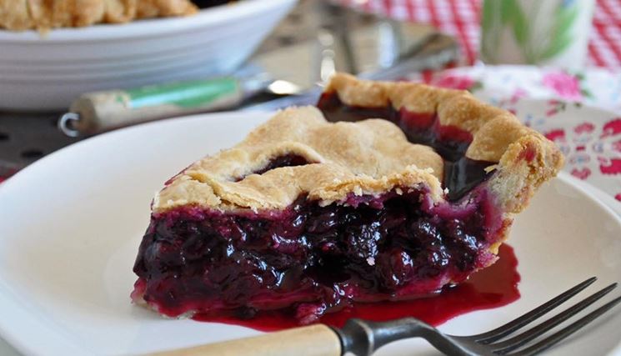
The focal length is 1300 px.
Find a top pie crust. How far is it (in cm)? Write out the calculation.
Location: (366, 153)
Edges: (156, 197), (553, 143)
Apparent size = √((553 − 156)² + (197 − 143)²) = 401 px
Real size ≈ 11.6 cm
Distance from the camera = focal length × real size / apparent size = 1300 × 11.6 / 401 = 37.6 cm
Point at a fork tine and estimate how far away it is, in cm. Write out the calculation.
Location: (531, 315)
Edges: (478, 342), (596, 278)
Apparent size = √((596 − 478)² + (342 − 278)²) = 134 px
Real size ≈ 3.6 cm
Distance from the camera = focal length × real size / apparent size = 1300 × 3.6 / 134 = 34.9 cm
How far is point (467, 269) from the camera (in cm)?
37.3
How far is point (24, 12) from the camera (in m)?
0.463
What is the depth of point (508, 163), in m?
0.364
